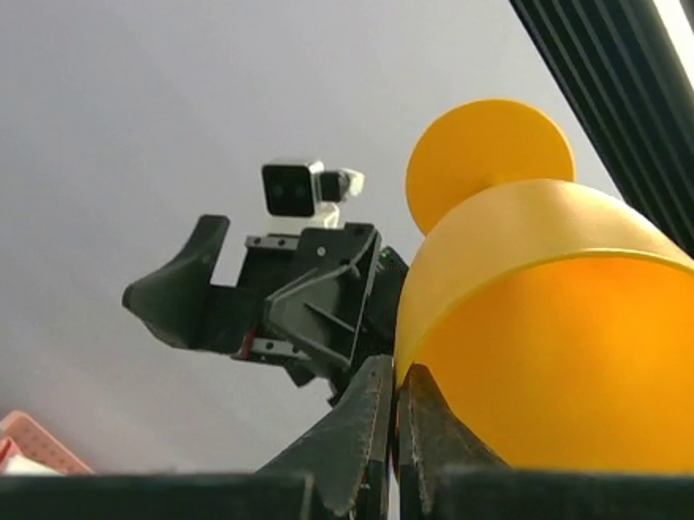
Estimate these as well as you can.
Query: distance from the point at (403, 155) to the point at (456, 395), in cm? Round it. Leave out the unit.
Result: 72
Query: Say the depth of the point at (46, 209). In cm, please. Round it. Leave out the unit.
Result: 78
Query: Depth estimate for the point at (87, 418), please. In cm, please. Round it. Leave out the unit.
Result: 84
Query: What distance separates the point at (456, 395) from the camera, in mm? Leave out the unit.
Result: 166
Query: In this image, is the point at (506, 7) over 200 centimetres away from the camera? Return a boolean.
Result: false
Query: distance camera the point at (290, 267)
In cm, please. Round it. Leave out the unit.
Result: 44
